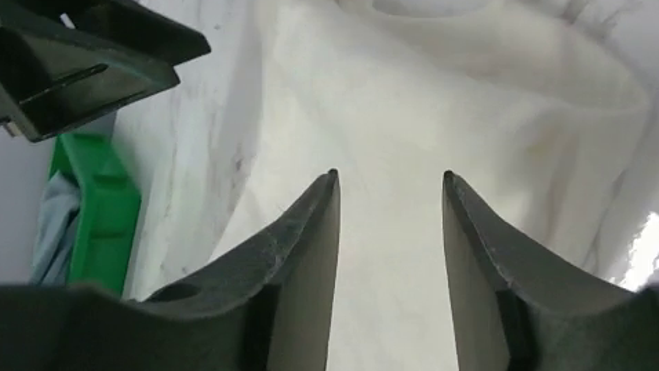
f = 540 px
- Sideways adjustment for the white cloth at (497, 94)? In meters, please.
- 0.041 metres right
- I need the approach-axis distance from the fingertips to the white cloth at (497, 94). In meters, please.
- approximately 0.061 metres
